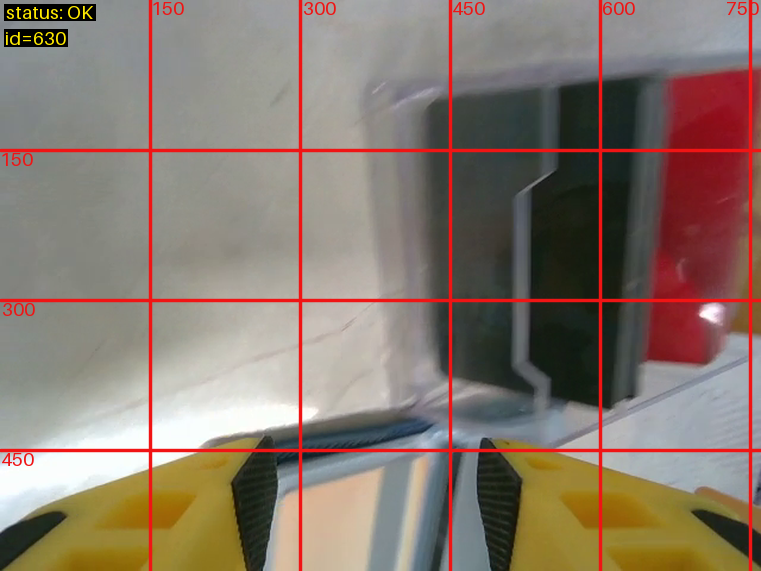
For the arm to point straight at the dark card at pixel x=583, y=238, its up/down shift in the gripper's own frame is 0.031 metres up.
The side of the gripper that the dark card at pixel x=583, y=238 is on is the right.
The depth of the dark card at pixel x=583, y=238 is 0.119 metres.
